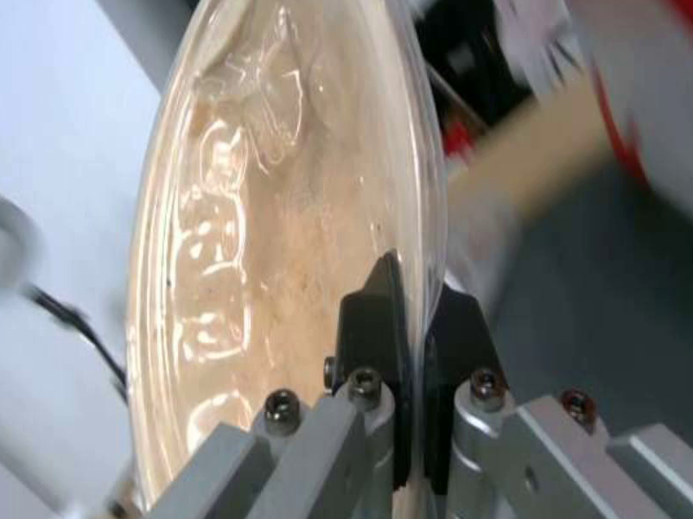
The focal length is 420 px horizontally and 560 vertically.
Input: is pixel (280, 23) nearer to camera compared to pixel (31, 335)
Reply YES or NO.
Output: YES
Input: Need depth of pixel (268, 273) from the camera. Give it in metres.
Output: 0.199m
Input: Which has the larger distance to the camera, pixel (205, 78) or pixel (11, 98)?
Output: Pixel (11, 98)
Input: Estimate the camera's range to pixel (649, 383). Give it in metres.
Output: 0.276m
